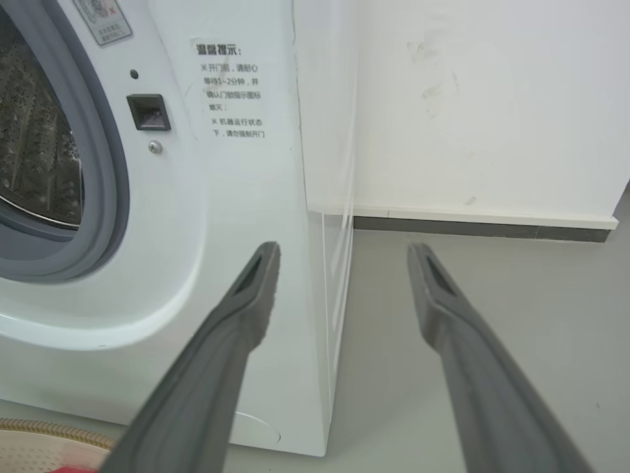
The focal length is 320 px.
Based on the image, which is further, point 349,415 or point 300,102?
point 349,415

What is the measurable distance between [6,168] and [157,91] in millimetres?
472

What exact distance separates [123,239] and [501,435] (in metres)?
0.30

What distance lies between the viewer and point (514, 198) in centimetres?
78.7

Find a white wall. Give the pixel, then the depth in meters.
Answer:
[510,99], 0.670 meters

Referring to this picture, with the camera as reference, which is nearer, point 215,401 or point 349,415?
point 215,401

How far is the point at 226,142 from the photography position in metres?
0.19

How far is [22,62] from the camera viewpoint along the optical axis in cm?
54.8

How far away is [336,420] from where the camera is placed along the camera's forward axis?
1.692 ft

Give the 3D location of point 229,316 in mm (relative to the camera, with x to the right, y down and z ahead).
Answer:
(-21, 20, 83)

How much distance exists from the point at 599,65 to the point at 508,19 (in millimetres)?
216

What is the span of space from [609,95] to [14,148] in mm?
1123

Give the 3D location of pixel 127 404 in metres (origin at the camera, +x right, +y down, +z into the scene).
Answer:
(-0.250, 0.224, 0.444)

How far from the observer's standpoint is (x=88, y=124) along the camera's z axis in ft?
0.73

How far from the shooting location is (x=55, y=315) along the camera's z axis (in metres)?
0.38

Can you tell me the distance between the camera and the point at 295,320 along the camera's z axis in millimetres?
279

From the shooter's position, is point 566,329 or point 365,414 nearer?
point 365,414

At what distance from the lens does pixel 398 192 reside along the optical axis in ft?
2.77
